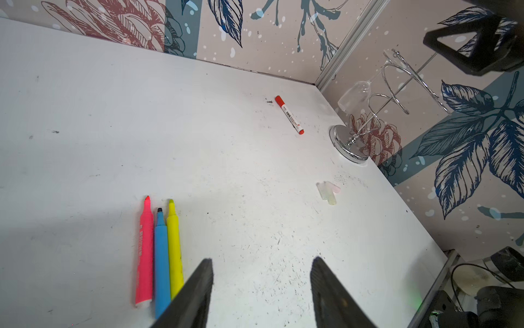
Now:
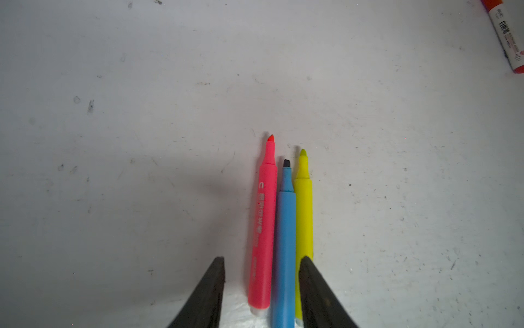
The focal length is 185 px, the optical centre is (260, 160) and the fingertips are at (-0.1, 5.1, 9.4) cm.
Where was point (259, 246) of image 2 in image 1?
[141, 263]
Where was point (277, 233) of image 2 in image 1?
[154, 253]
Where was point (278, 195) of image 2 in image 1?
[154, 229]
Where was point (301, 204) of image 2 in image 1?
[170, 231]
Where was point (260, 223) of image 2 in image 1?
[140, 249]
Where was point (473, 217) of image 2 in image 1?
[287, 212]
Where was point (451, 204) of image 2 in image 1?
[273, 208]
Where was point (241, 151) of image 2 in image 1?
[126, 211]
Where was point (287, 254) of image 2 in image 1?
[162, 264]
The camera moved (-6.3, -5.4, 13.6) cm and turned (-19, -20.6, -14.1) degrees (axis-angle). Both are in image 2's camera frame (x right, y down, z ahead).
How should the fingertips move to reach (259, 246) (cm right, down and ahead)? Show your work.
Match in image 1: (141, 263)
Lens distortion: small
With the camera's turn undone = (141, 263) rotated by (19, 20.6, 14.1) degrees = (217, 167)
Shift in y = 167 - 246 = -79 px
Pixels from centre = 167 - 160 = 7 px
Depth = (focal length * move down - pixels from centre * move ahead) / shift = (185 * (-5.4) - 7 * 13.6) / (-79) = (-999 - 95.2) / (-79) = -1094.2 / (-79) = 13.9 cm
Right of the camera: about -0.1 cm
Down from the camera: about 6.0 cm
From the fingertips = (right, down, depth) - fingertips = (-0.1, 6.0, 13.9) - (-0.1, 5.1, 9.4) = (0.0, 0.9, 4.5) cm
Between the fingers? no
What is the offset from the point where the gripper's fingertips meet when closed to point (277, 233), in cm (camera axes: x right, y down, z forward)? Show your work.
Match in image 1: (154, 253)
Lens distortion: small
With the camera's turn undone = (154, 253) rotated by (19, 20.6, 14.1) degrees = (226, 163)
Shift in y = 163 - 233 = -70 px
Pixels from centre = 163 - 160 = 3 px
Depth = (focal length * move down - pixels from centre * move ahead) / shift = (185 * (-5.4) - 3 * 13.6) / (-70) = (-999 - 40.8) / (-70) = -1039.8 / (-70) = 14.9 cm
Right of the camera: about 1.4 cm
Down from the camera: about 5.6 cm
From the fingertips = (right, down, depth) - fingertips = (1.4, 5.6, 14.9) - (-0.1, 5.1, 9.4) = (1.5, 0.5, 5.5) cm
Between the fingers? no
